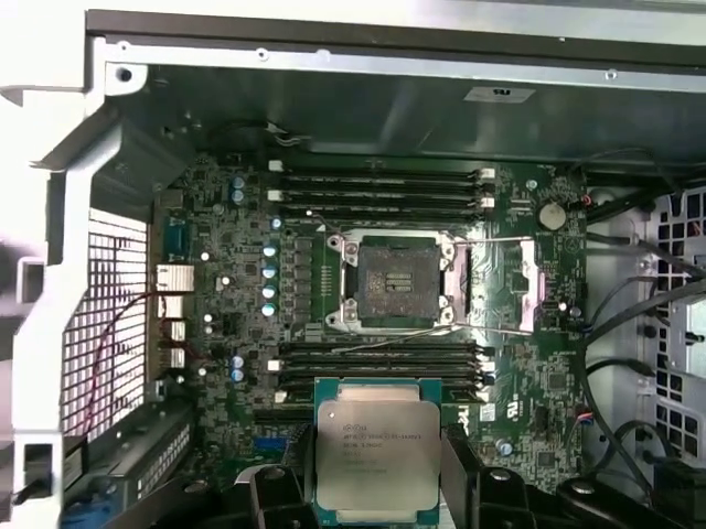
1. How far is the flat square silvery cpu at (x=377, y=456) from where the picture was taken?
15.1 centimetres
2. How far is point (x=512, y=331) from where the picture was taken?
32.1 centimetres
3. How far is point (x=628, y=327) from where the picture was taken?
34.3 centimetres
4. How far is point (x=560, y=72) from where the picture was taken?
17.1 centimetres
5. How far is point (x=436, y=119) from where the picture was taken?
24.6 centimetres
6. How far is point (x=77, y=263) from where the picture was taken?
17.1 centimetres
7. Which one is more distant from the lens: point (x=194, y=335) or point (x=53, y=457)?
point (x=194, y=335)
